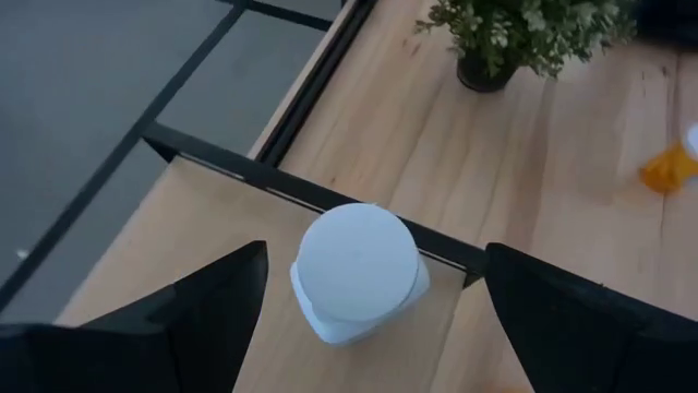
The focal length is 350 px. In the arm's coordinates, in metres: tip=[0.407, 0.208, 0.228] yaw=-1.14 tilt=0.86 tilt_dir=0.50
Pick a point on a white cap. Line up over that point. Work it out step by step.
White cap: pixel (357, 261)
Going straight down, the gripper lands at: (384, 262)
Gap right in the picture ≈ -0.009 m
Gap up in the picture ≈ 0.001 m
Picture right, in the arm's axes = (cos(yaw), sin(yaw)) = (cos(-1.14), sin(-1.14)) = (0.418, -0.909)
Picture up, in the arm's axes = (-sin(yaw), cos(yaw)) = (0.909, 0.418)
Move = gap right × picture right + gap up × picture up = -0.009 × (0.418, -0.909) + 0.001 × (0.909, 0.418) = (-0.003, 0.009) m
Target = tip + move = (0.407, 0.208) + (-0.003, 0.009) = (0.404, 0.217) m
Length of the move = √((-0.003)² + 0.009²) = 0.009 m
Lined up to begin with (within 0.02 m)? 0.009 < 0.02, so yes
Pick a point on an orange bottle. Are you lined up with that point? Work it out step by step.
Orange bottle: pixel (670, 168)
Going straight down, the gripper lands at: (384, 262)
Gap right in the picture ≈ 0.279 m
Gap up in the picture ≈ 0.155 m
Picture right, in the arm's axes = (cos(yaw), sin(yaw)) = (cos(-1.14), sin(-1.14)) = (0.418, -0.909)
Picture up, in the arm's axes = (-sin(yaw), cos(yaw)) = (0.909, 0.418)
Move = gap right × picture right + gap up × picture up = 0.279 × (0.418, -0.909) + 0.155 × (0.909, 0.418) = (0.258, -0.189) m
Target = tip + move = (0.407, 0.208) + (0.258, -0.189) = (0.665, 0.019) m
Length of the move = √(0.258² + (-0.189)²) = 0.320 m
Lined up (within 0.02 m)? 0.320 ≥ 0.02, so no
